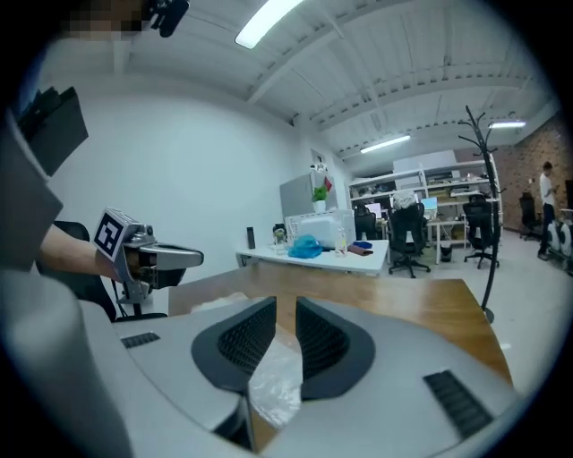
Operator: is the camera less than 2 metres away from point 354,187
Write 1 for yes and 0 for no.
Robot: 0
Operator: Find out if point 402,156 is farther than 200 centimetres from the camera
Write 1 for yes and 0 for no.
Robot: 1
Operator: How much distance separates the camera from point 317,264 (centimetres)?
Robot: About 62.4 centimetres.
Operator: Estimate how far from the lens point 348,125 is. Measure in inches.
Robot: About 87.1 inches.
